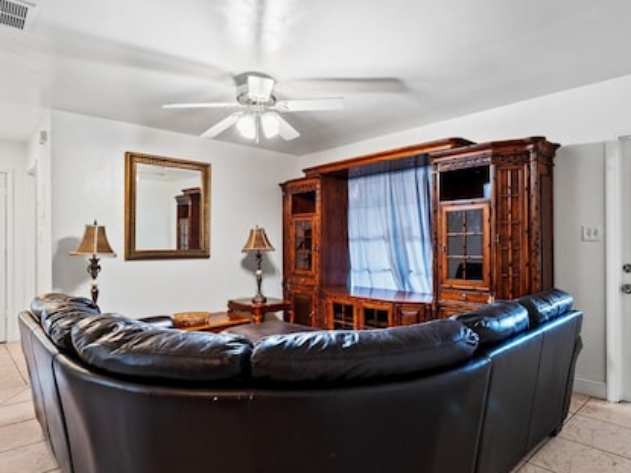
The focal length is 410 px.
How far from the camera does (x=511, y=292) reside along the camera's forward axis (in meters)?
3.09

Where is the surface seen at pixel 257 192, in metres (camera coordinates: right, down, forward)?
(-0.71, -0.56, 5.32)

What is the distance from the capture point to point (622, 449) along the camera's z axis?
2233 mm

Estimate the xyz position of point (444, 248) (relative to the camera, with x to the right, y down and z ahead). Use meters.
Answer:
(1.15, 0.11, 3.54)

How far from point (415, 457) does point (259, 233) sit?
11.6 ft

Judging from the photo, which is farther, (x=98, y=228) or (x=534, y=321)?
(x=98, y=228)

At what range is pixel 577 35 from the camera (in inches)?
91.7

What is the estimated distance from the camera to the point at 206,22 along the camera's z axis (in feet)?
7.62

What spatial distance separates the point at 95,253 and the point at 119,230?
0.65m

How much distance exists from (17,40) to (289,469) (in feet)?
9.45

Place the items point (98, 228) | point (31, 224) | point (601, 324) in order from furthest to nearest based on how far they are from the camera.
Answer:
point (31, 224) → point (98, 228) → point (601, 324)

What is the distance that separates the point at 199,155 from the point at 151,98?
50.4 inches

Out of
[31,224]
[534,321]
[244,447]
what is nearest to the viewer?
[244,447]

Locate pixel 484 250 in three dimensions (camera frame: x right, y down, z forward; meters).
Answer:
(1.38, 0.11, 3.25)

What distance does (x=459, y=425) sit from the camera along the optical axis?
145 centimetres

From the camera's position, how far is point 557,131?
10.6 ft

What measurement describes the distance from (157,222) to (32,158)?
1.72 metres

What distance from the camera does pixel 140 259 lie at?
438 centimetres

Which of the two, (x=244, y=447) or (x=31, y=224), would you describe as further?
(x=31, y=224)

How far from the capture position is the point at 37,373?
7.19ft

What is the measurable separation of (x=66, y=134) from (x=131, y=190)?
721 mm

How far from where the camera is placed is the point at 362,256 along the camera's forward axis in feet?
15.8

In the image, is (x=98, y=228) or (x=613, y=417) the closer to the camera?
(x=613, y=417)
